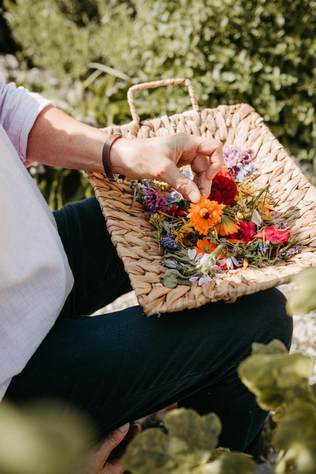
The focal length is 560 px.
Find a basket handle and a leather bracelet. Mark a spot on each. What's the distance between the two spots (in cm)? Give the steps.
Basket handle: at (159, 84), depth ≈ 94.3 cm
Leather bracelet: at (107, 158), depth ≈ 82.6 cm
Offset across the image ≈ 16.1 cm
Depth offset = 94.3 - 82.6 = 11.7 cm
Distance = √(offset across the image² + depth offset²) = √(16.1² + 11.7²) = 19.9 cm
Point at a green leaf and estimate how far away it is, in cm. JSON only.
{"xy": [275, 375], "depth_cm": 47.8}
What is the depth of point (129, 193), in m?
0.87
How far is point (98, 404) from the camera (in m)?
0.69
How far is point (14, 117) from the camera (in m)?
0.83
